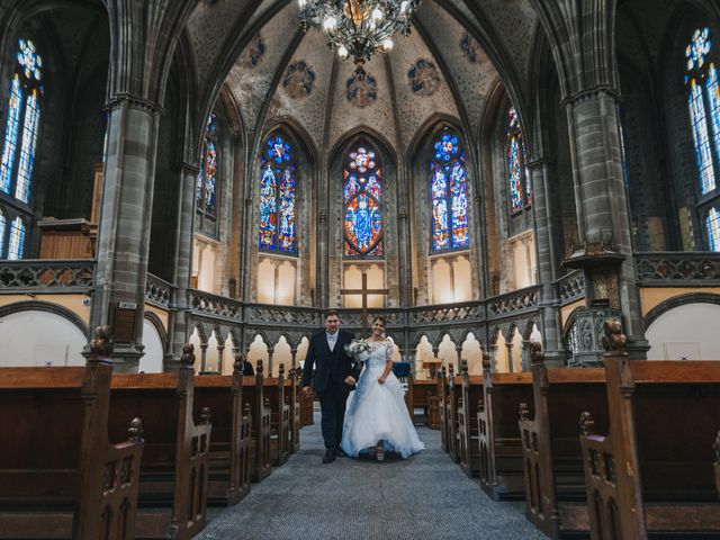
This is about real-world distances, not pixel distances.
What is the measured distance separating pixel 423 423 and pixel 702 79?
12798 mm

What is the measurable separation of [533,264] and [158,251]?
12.6 m

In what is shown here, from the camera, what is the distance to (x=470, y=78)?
21.5 meters

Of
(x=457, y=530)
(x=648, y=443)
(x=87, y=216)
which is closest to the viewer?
(x=648, y=443)

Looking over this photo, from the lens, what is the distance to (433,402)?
44.8 ft

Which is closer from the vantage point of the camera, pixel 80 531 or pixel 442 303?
pixel 80 531

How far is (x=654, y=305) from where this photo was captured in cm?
1233

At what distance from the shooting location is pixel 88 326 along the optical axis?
12.4 metres

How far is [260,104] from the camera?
22.3 meters

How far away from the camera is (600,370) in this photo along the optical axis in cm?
488

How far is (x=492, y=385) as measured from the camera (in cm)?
543

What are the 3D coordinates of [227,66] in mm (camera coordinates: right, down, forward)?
(-4377, -6723, 18766)

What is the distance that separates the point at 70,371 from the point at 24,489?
2.52 feet

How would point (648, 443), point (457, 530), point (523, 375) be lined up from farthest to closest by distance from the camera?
point (523, 375) → point (457, 530) → point (648, 443)

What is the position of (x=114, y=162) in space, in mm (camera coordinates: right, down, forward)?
(-5604, -2449, 12922)

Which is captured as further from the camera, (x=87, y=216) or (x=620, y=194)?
(x=87, y=216)

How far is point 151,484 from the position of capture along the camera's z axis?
15.5 feet

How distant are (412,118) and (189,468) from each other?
71.3 feet

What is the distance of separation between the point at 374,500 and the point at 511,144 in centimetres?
1826

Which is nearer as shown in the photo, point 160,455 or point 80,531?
point 80,531

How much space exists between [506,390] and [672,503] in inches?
86.2

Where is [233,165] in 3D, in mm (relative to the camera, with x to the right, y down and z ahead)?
(-4930, -4053, 22078)

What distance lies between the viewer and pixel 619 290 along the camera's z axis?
1196 cm
